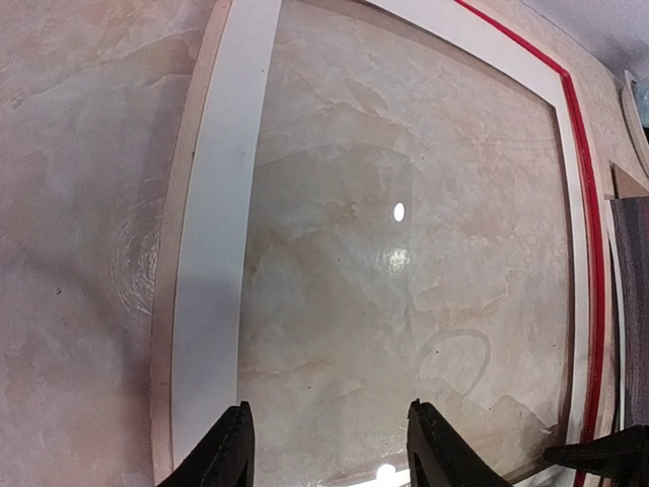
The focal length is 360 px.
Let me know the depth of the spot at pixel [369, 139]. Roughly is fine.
About 187 millimetres
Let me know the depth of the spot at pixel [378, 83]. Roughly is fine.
About 196 millimetres
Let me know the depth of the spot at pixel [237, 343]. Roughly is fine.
About 146 millimetres
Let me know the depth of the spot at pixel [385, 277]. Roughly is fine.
About 178 millimetres
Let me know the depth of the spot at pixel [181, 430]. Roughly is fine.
About 131 millimetres
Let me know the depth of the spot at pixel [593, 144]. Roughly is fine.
About 299 millimetres
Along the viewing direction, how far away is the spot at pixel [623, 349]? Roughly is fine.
About 269 millimetres
